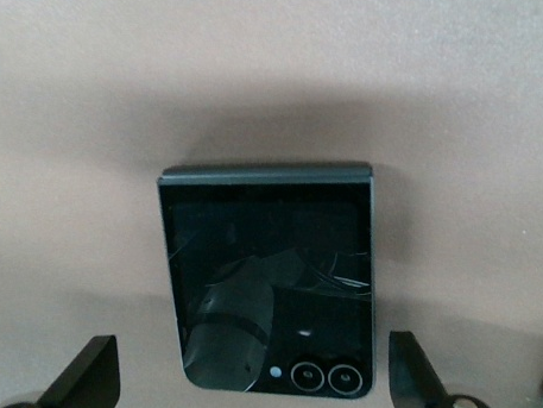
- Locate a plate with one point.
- I'd need a view that shows the plate, and this one doesn't.
- For this image, determine the depth of point (x=68, y=192).
- Its depth is about 17.6 centimetres.
- Tell me how far into the scene the small black glossy near-square phone seen at (x=267, y=286) sits, measured from the camera.
- Roughly 15.8 centimetres.
